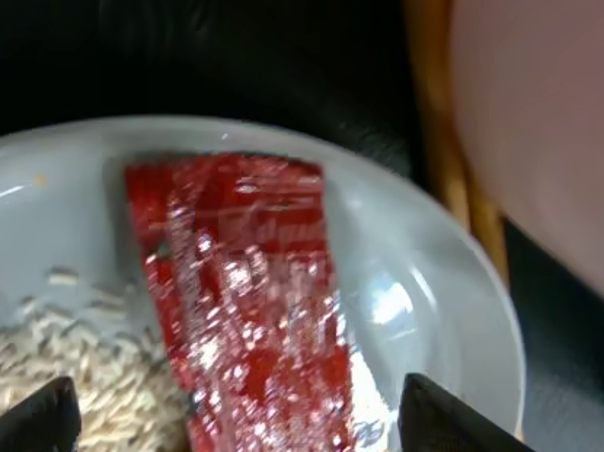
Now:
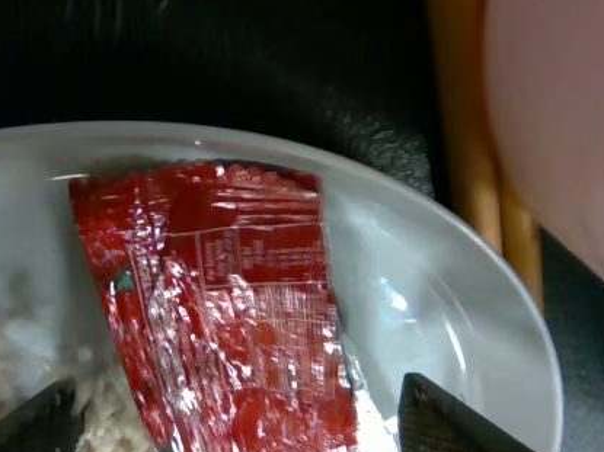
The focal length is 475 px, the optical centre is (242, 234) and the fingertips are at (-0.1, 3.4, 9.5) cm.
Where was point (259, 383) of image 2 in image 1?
[269, 344]
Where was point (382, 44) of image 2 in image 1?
[371, 64]
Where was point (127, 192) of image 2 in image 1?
[168, 176]
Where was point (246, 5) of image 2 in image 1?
[266, 33]
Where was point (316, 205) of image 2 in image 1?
[319, 190]
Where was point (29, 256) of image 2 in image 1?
[89, 228]
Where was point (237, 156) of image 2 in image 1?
[257, 148]
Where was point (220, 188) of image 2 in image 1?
[242, 174]
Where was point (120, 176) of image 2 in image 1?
[163, 163]
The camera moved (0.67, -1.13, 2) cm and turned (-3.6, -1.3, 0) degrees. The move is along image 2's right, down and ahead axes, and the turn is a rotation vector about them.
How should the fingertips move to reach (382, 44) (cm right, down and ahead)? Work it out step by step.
Same point in image 1: (371, 64)
Lens distortion: small
Corrected for the turn = (371, 64) rotated by (3.6, 1.3, 0) degrees = (386, 28)
Shift in y = 28 - 44 = -16 px
Pixels from centre = 28 - 234 = -206 px
Depth = (focal length · move down - pixels from centre · move ahead) / shift = (475 · (-1.13) - (-206) · 2) / (-16) = (-536.75 - (-412)) / (-16) = -124.75 / (-16) = 7.8 cm
Right of the camera = (x - centre x) · depth / focal length = (382 - 242) · 7.8 / 475 = 2.3 cm
Down from the camera = (y - centre y) · depth / focal length = (44 - 234) · 7.8 / 475 = -3.1 cm
Offset = (right, down, depth) - fingertips = (2.3, -3.1, 7.8) - (-0.1, 3.4, 9.5) = (2.4, -6.5, -1.7) cm
Is that point where the fingertips would close? no
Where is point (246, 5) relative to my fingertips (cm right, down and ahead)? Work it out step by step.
Same point in image 1: (266, 33)
Lens distortion: small
Corrected for the turn = (266, 33) rotated by (3.6, 1.3, 0) degrees = (278, -4)
Shift in x = 278 - 246 = 32 px
Pixels from centre = 278 - 242 = 36 px
Depth = (focal length · move right - pixels from centre · move ahead) / shift = (475 · 0.67 - 36 · 2) / 32 = (318.25 - 72) / 32 = 246.25 / 32 = 7.7 cm
Right of the camera = (x - centre x) · depth / focal length = (246 - 242) · 7.7 / 475 = 0.1 cm
Down from the camera = (y - centre y) · depth / focal length = (5 - 234) · 7.7 / 475 = -3.7 cm
Offset = (right, down, depth) - fingertips = (0.1, -3.7, 7.7) - (-0.1, 3.4, 9.5) = (0.2, -7.1, -1.8) cm
Is that point where the fingertips would close? no
